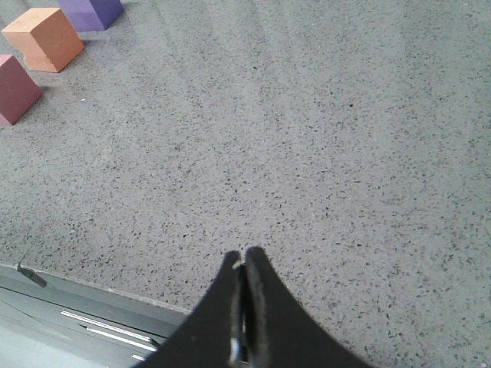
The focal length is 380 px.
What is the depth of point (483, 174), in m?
0.274
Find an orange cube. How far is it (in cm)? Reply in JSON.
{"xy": [41, 34], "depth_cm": 48.8}
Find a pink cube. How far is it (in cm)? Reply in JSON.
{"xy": [19, 92], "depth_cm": 46.1}
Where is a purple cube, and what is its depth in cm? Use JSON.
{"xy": [87, 14], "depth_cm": 56.7}
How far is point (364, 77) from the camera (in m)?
0.372
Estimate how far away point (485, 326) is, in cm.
21.2
